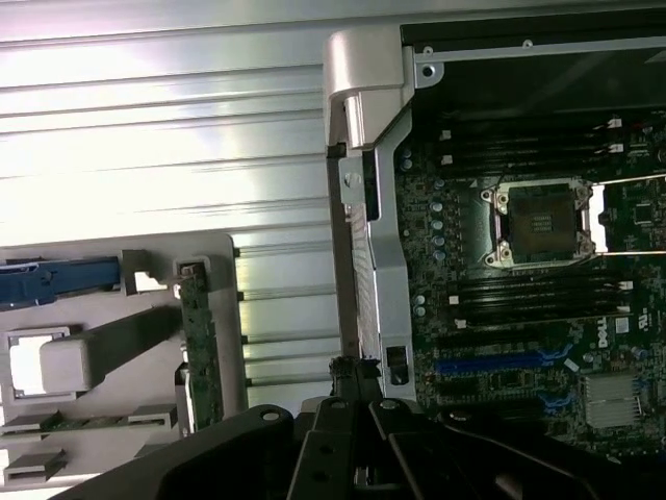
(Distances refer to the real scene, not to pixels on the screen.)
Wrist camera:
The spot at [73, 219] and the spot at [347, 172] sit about 28.7 centimeters from each other.
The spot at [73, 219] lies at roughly 36.9 centimeters from the camera.
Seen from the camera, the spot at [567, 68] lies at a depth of 23.4 centimeters.
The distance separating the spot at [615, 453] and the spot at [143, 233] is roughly 46.7 centimeters.
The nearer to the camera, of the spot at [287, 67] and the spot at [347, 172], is the spot at [347, 172].
